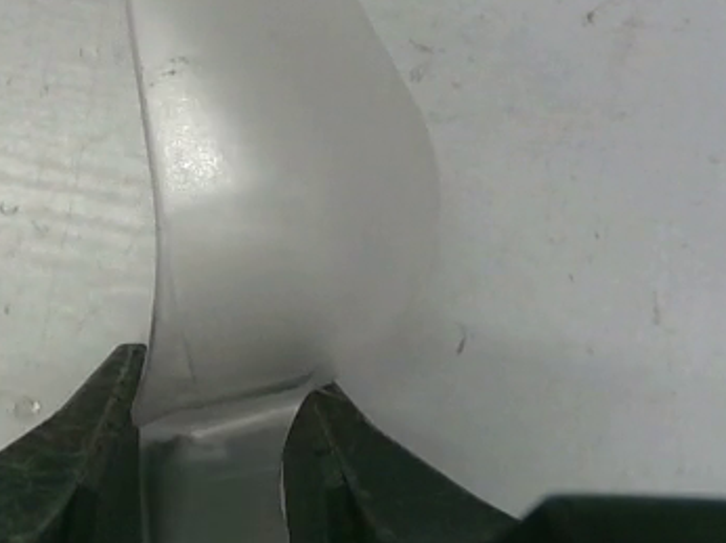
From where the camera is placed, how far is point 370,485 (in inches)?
3.49

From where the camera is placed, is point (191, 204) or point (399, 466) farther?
point (191, 204)

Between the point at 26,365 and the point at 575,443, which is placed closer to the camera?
the point at 26,365

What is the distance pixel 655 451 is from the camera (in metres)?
0.17

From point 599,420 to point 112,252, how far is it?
97 mm

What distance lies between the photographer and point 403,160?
0.16 meters

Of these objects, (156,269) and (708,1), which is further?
(708,1)

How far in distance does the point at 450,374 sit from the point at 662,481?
0.05 meters

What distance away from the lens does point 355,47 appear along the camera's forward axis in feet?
0.52

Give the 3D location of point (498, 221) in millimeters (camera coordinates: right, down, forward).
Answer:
(25, -10, 163)

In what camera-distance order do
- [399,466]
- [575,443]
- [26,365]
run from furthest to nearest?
[575,443]
[26,365]
[399,466]

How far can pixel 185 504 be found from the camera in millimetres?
144

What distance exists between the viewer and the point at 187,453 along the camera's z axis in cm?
14.5

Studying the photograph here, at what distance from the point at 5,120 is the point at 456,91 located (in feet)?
0.28

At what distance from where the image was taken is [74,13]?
0.15 metres

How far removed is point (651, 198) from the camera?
17.0cm

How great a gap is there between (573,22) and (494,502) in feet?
0.31

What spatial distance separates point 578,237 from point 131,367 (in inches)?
3.49

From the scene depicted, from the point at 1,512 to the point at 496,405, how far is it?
0.345ft

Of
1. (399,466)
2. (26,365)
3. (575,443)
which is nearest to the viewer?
(399,466)

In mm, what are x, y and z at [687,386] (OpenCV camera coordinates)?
(61, 22, 169)

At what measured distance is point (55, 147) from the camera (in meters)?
0.15

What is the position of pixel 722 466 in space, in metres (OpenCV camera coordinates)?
(0.068, 0.037, 0.170)
